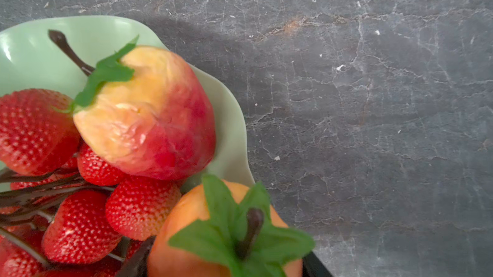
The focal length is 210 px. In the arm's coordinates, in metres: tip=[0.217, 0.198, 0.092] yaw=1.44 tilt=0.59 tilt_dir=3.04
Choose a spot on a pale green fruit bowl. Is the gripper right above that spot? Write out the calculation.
Pale green fruit bowl: at (15, 61)
Going straight down, the gripper lands at: (222, 250)
Gap right in the picture: about -0.135 m
Gap up in the picture: about 0.097 m
Picture right, in the arm's axes = (cos(yaw), sin(yaw)) = (cos(1.44), sin(1.44)) = (0.130, 0.991)
Picture up, in the arm's axes = (-sin(yaw), cos(yaw)) = (-0.991, 0.130)
Move = gap right * picture right + gap up * picture up = -0.135 * (0.130, 0.991) + 0.097 * (-0.991, 0.130) = (-0.114, -0.121) m
Target = tip + move = (0.217, 0.198) + (-0.114, -0.121) = (0.103, 0.077) m
Length of the move = sqrt((-0.114)^2 + (-0.121)^2) = 0.166 m
Lined up (within 0.02 m)? 0.166 >= 0.02, so no
